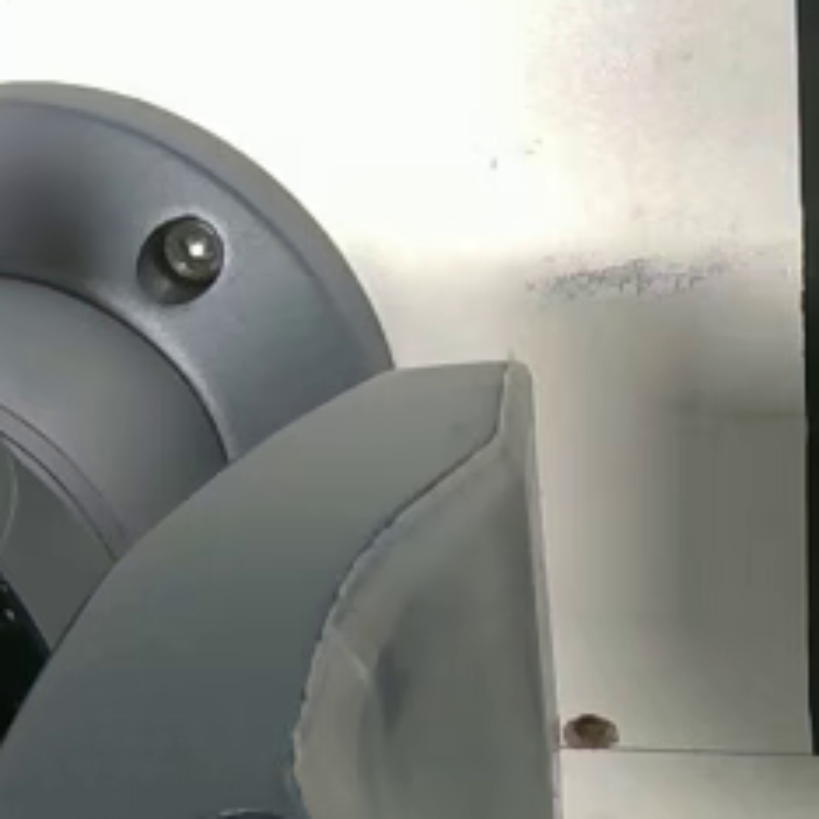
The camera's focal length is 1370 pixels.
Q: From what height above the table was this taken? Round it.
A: Approximately 19 centimeters.
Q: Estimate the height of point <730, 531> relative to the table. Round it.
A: Approximately 0 centimeters.
